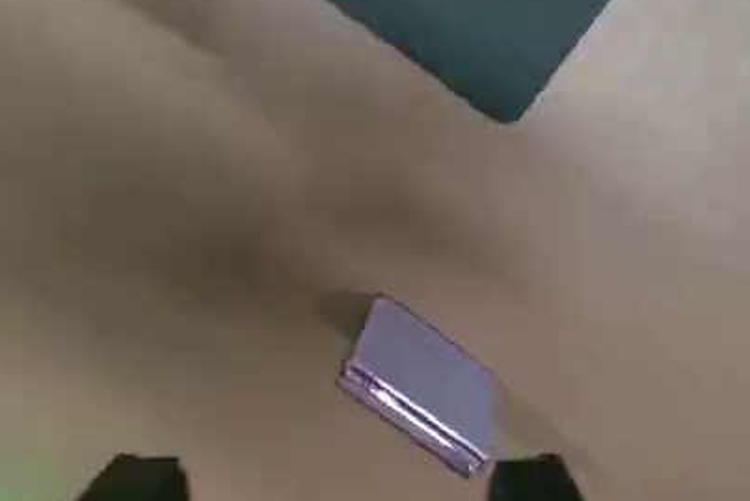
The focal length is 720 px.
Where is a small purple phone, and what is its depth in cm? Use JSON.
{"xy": [406, 371], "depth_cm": 31.9}
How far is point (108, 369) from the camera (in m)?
0.427
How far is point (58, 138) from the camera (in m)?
0.386
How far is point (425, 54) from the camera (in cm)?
34.3
